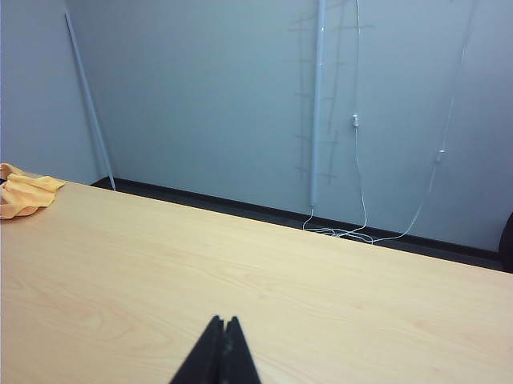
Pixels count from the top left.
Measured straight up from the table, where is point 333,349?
0.000 m
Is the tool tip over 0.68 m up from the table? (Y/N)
N
